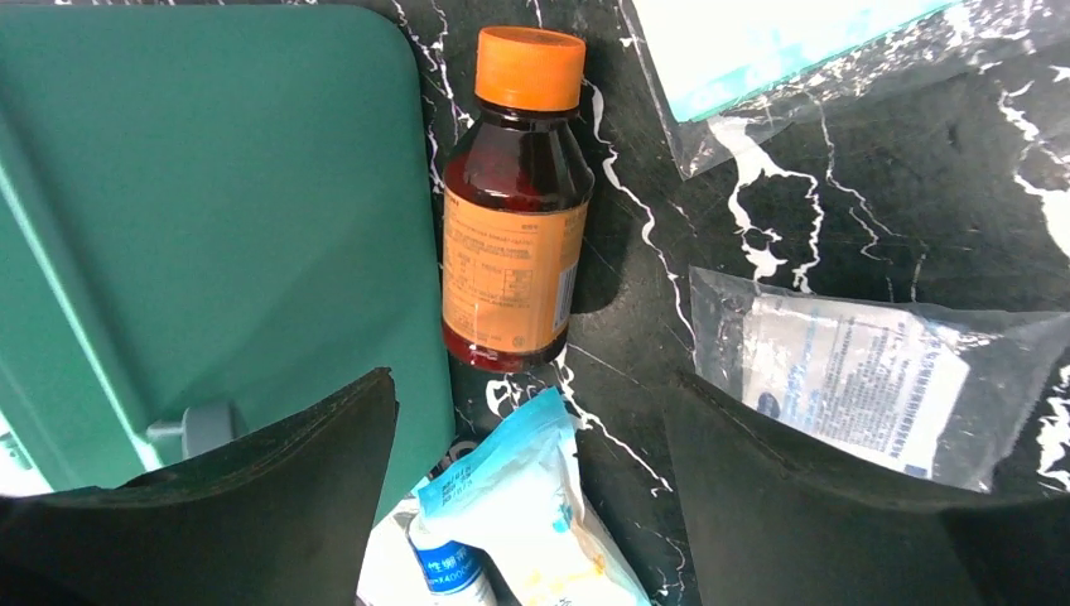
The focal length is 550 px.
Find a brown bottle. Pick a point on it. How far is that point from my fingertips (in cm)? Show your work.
Where the fingertips would meet: at (529, 378), depth ≈ 14.9 cm
Brown bottle: at (517, 173), depth ≈ 14.6 cm
Ahead = object depth − fingertip depth = 14.6 − 14.9 = -0.3 cm
Right of the fingertips ≈ -0.3 cm
Down from the fingertips ≈ -5.5 cm
Straight-line distance = √(ahead² + right² + down²) = √((-0.3)² + (-0.3)² + (-5.5)²) = 5.5 cm
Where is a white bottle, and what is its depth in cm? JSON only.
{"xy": [454, 575], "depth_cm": 30.1}
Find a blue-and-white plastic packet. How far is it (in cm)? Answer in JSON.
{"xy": [506, 504], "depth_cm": 22.6}
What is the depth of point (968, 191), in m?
0.128
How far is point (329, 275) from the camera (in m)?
0.177
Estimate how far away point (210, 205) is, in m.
0.137
